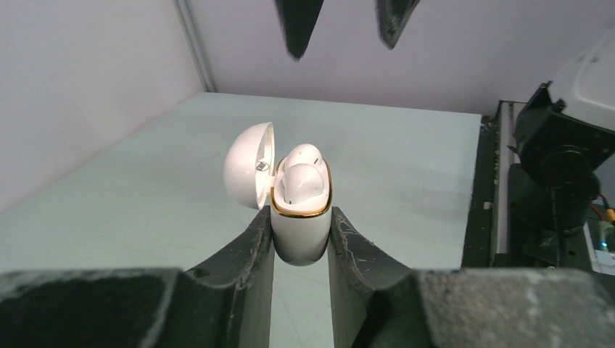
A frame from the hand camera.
> Between the open charging case at x=299, y=239 and the spot at pixel x=113, y=148, which is nearer the lens?
open charging case at x=299, y=239
> Which of these two is further from the camera: the spot at pixel x=362, y=225, the spot at pixel x=408, y=97?
spot at pixel x=408, y=97
> Depth of the spot at pixel x=425, y=42 from the viewer in millimetres? Leave out the unit.
592
